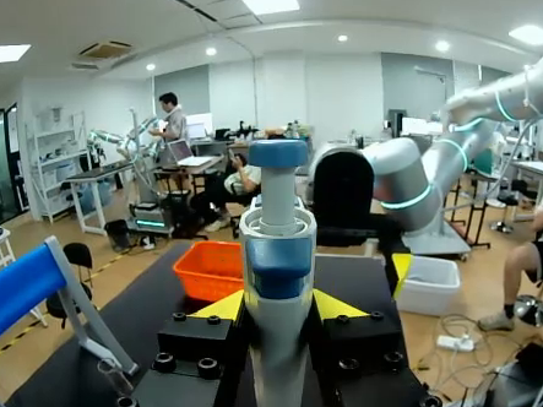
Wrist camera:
Operator: i need the depth for the spot at pixel 481,218
[a] 365 cm [b] 1424 cm [c] 185 cm [d] 721 cm
Robot: [c]
Operator: i need the depth for the spot at pixel 206,34
[a] 331 cm [b] 684 cm [c] 1417 cm
Robot: [a]
Operator: i need the depth for the spot at pixel 184,60
[a] 1150 cm [b] 454 cm [c] 1829 cm [d] 723 cm
Robot: [b]
Operator: i need the depth for the spot at pixel 482,209
[a] 372 cm [b] 261 cm [c] 183 cm
Robot: [c]
Operator: i need the depth for the spot at pixel 213,125
[a] 1188 cm [b] 119 cm [c] 257 cm [d] 552 cm
Robot: [d]
Operator: i need the depth for the spot at pixel 97,79
[a] 1886 cm [b] 408 cm [c] 877 cm
Robot: [b]
Operator: Camera distance of the spot at pixel 221,117?
[a] 958 cm [b] 542 cm [c] 307 cm
Robot: [b]
